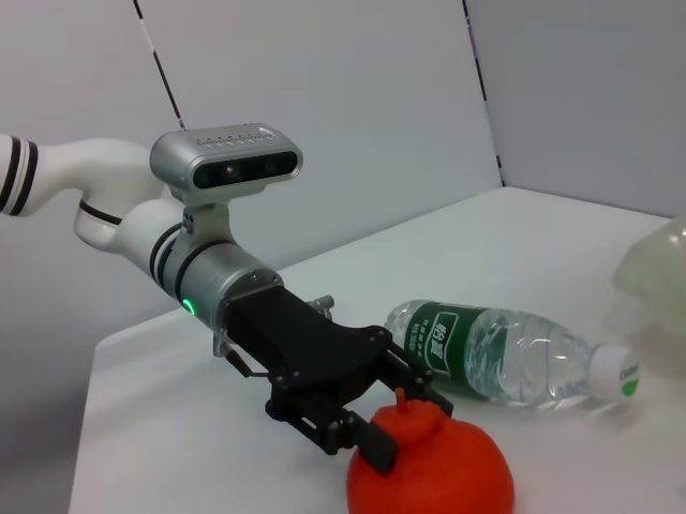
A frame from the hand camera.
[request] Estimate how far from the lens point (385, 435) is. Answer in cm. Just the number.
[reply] 31.8
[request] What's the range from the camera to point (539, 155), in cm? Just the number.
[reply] 82.5
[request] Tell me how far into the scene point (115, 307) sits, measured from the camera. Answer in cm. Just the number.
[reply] 82.4
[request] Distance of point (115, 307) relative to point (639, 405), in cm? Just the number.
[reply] 63.8
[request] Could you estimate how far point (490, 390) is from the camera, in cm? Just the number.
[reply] 41.9
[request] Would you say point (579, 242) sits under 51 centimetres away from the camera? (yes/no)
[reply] no
